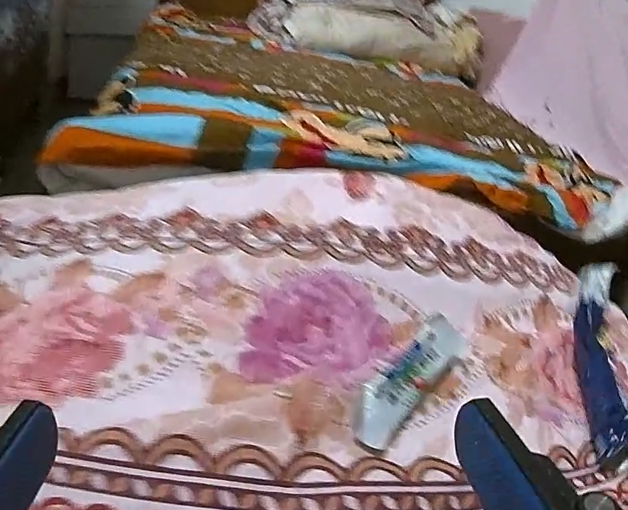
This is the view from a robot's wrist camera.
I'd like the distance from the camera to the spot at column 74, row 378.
172 mm.
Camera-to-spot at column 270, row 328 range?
222 mm.
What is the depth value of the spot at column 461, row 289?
275 mm.
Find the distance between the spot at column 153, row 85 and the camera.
842 mm.
